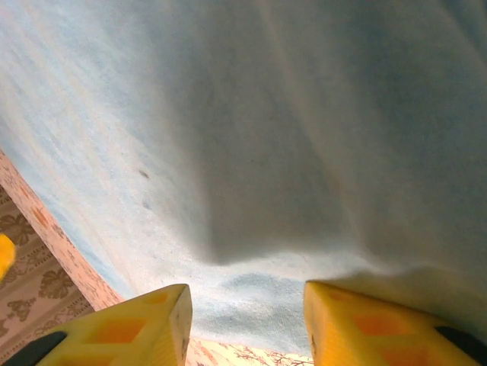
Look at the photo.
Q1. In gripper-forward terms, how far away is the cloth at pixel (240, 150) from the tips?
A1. 0.014 metres.

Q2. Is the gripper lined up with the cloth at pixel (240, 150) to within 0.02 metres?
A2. nope

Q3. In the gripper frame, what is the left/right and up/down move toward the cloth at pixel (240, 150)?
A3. Left by 0.003 metres, up by 0.043 metres.

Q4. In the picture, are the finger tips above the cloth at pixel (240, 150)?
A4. Nope.

